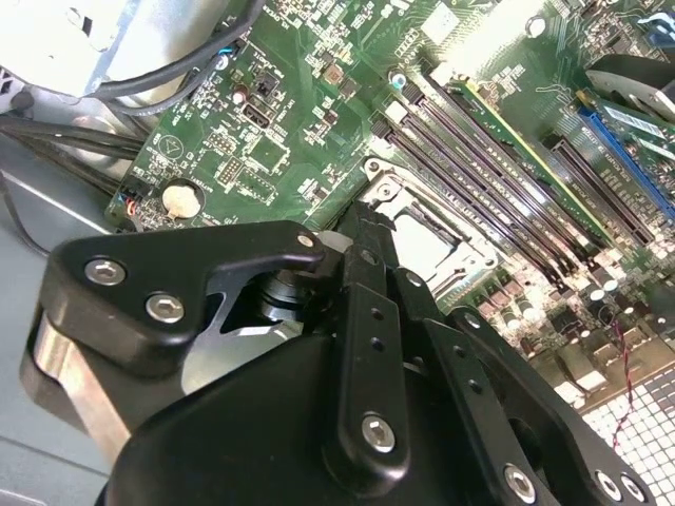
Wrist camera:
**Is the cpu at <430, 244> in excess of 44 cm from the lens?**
no

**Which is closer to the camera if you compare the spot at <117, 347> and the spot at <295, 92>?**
the spot at <117, 347>

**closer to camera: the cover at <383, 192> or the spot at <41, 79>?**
the spot at <41, 79>

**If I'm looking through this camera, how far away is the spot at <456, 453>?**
about 7.1 cm

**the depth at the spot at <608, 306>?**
about 26.1 cm

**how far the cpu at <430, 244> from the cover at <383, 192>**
about 4.2 cm

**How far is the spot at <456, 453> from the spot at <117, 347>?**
about 5.8 cm

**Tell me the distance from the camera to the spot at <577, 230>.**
about 23.2 cm

